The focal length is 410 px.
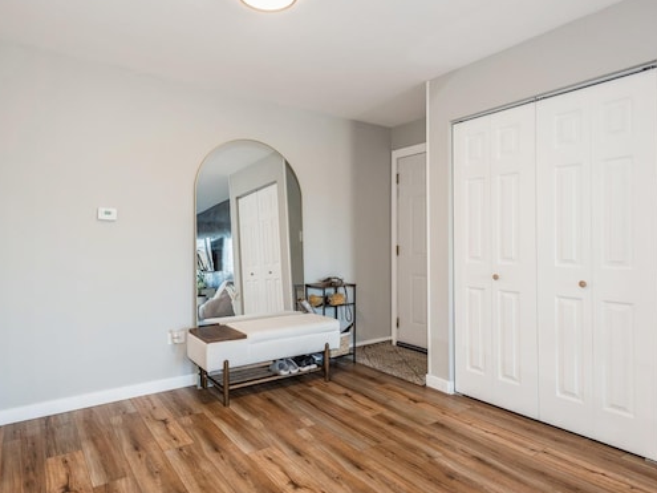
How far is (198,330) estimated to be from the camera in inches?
125

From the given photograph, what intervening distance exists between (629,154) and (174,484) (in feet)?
9.50

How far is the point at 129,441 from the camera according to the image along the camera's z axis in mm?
2351

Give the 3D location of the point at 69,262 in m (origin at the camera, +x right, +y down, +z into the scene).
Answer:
(-1.81, 0.11, 2.74)

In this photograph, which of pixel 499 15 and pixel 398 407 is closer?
pixel 499 15

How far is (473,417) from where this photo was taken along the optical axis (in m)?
2.82

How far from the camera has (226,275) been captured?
3464 millimetres

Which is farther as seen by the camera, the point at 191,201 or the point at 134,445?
the point at 191,201

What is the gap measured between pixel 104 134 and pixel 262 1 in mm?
1601

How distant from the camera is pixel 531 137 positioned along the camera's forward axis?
274cm

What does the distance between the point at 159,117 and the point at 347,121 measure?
77.3 inches

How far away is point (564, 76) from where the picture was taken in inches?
101

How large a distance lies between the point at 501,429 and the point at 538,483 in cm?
57

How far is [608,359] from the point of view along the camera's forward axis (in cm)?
244

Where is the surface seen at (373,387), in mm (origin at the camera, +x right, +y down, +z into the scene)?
(353, 1133, 3353)

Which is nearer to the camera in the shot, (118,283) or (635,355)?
(635,355)

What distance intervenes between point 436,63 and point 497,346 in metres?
2.06

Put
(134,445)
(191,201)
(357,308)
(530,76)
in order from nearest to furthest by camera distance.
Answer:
(134,445) → (530,76) → (191,201) → (357,308)

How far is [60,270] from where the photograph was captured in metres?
2.71

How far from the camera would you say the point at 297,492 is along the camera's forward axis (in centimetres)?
193

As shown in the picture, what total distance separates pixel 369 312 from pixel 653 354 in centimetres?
261

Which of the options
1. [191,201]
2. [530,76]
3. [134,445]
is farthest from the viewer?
[191,201]

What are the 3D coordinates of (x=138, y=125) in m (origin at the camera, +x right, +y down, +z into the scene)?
(-1.45, -0.92, 3.03)
